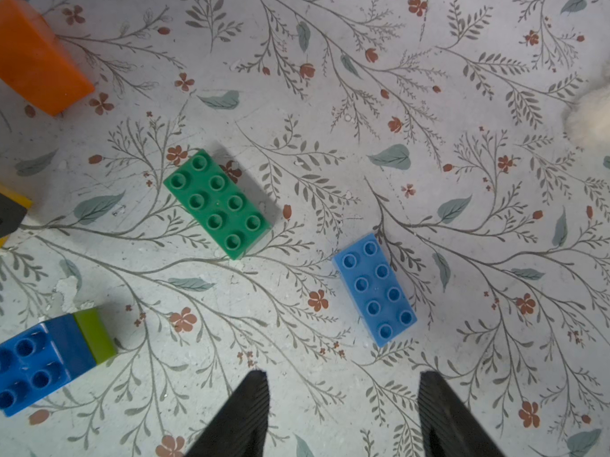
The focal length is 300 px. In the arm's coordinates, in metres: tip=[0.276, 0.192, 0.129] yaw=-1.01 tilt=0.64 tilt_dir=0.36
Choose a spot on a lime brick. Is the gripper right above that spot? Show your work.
Lime brick: pixel (97, 339)
Spot straight below the gripper: (318, 325)
Gap right in the image ≈ -0.133 m
Gap up in the image ≈ -0.004 m
Image right, in the arm's axes = (cos(yaw), sin(yaw)) = (cos(-1.01), sin(-1.01)) = (0.532, -0.847)
Image up, in the arm's axes = (-sin(yaw), cos(yaw)) = (0.847, 0.532)
Move = gap right × image right + gap up × image up = -0.133 × (0.532, -0.847) + (-0.004) × (0.847, 0.532) = (-0.074, 0.111) m
Target = tip + move = (0.276, 0.192) + (-0.074, 0.111) = (0.202, 0.303) m
Distance to move = √((-0.074)² + 0.111²) = 0.133 m
Lined up (within 0.02 m)? 0.133 ≥ 0.02, so no
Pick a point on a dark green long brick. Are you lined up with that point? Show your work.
Dark green long brick: pixel (216, 203)
Spot straight below the gripper: (318, 325)
Gap right in the image ≈ -0.068 m
Gap up in the image ≈ 0.074 m
Image right, in the arm's axes = (cos(yaw), sin(yaw)) = (cos(-1.01), sin(-1.01)) = (0.532, -0.847)
Image up, in the arm's axes = (-sin(yaw), cos(yaw)) = (0.847, 0.532)
Move = gap right × image right + gap up × image up = -0.068 × (0.532, -0.847) + 0.074 × (0.847, 0.532) = (0.027, 0.097) m
Target = tip + move = (0.276, 0.192) + (0.027, 0.097) = (0.303, 0.289) m
Distance to move = √(0.027² + 0.097²) = 0.101 m
Lined up (within 0.02 m)? 0.101 ≥ 0.02, so no
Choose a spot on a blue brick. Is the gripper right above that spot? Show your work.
Blue brick: pixel (374, 288)
Spot straight below the gripper: (318, 325)
Gap right in the image ≈ 0.035 m
Gap up in the image ≈ 0.025 m
Image right, in the arm's axes = (cos(yaw), sin(yaw)) = (cos(-1.01), sin(-1.01)) = (0.532, -0.847)
Image up, in the arm's axes = (-sin(yaw), cos(yaw)) = (0.847, 0.532)
Move = gap right × image right + gap up × image up = 0.035 × (0.532, -0.847) + 0.025 × (0.847, 0.532) = (0.040, -0.016) m
Target = tip + move = (0.276, 0.192) + (0.040, -0.016) = (0.316, 0.176) m
Distance to move = √(0.040² + (-0.016)²) = 0.043 m
Lined up (within 0.02 m)? 0.043 ≥ 0.02, so no
